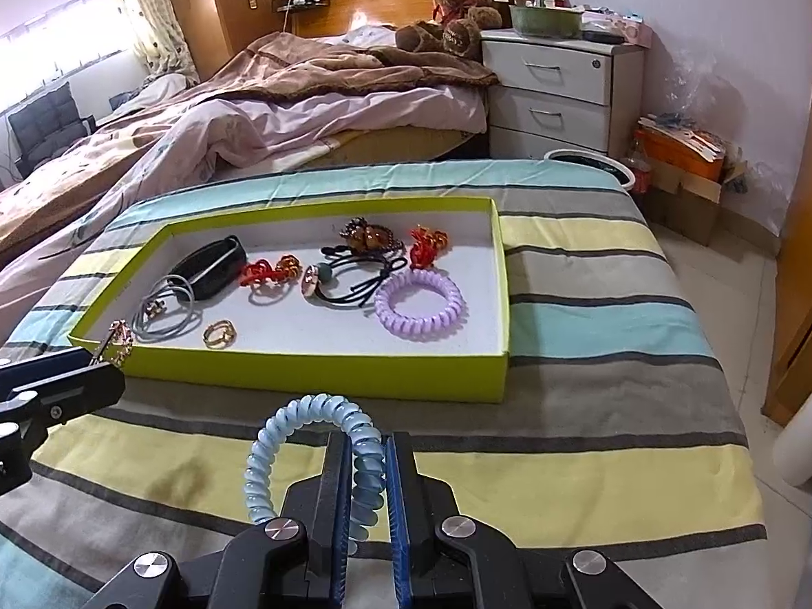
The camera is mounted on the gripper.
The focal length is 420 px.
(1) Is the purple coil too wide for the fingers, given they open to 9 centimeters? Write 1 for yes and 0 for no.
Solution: 0
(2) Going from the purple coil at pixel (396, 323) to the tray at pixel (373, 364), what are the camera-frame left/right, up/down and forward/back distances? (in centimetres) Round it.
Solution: left 1, then down 2, then back 5
